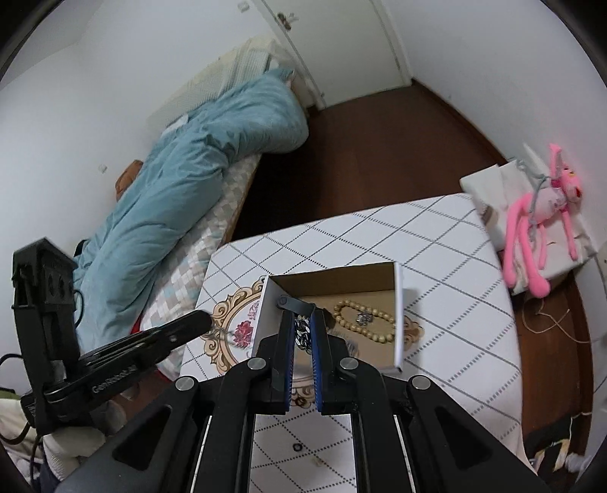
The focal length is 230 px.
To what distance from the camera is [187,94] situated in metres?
1.601

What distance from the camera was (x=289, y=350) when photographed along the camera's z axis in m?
0.090

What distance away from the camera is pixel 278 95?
1101 millimetres

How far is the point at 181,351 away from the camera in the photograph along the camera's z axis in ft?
1.450

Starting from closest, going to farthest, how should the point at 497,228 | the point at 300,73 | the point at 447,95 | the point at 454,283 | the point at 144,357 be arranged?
the point at 144,357, the point at 454,283, the point at 497,228, the point at 447,95, the point at 300,73

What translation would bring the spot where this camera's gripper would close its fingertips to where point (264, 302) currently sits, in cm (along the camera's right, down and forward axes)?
(-5.2, 2.4, 17.8)

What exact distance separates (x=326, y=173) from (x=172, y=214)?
958mm

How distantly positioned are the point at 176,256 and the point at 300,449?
53.3 centimetres

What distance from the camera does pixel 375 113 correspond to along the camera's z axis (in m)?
1.445

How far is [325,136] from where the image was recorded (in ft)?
5.022

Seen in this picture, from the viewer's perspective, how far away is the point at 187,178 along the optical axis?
1.772ft

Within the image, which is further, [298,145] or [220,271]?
[298,145]

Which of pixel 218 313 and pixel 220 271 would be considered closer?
pixel 218 313

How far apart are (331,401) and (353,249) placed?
0.323 metres

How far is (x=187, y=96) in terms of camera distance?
5.288 feet

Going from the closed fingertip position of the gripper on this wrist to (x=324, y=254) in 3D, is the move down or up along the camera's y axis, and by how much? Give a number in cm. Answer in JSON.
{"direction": "up", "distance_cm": 4.2}

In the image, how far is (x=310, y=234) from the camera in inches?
17.07

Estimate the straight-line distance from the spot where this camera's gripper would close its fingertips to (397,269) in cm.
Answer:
15.7

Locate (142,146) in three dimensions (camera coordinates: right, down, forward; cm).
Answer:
(-166.7, -115.4, 180.8)

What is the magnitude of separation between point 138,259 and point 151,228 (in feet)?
0.276

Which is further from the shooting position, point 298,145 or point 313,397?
point 298,145

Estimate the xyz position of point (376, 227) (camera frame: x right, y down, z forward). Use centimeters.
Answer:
(12.4, -4.9, 37.5)

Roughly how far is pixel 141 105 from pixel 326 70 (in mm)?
1924

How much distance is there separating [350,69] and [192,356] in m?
2.217

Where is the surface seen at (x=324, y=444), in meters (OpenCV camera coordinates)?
(0.028, 0.238, 0.227)

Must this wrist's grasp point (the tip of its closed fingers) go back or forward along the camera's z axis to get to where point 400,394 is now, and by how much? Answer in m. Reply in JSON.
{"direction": "back", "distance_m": 0.066}

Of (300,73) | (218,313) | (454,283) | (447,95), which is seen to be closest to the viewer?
(454,283)
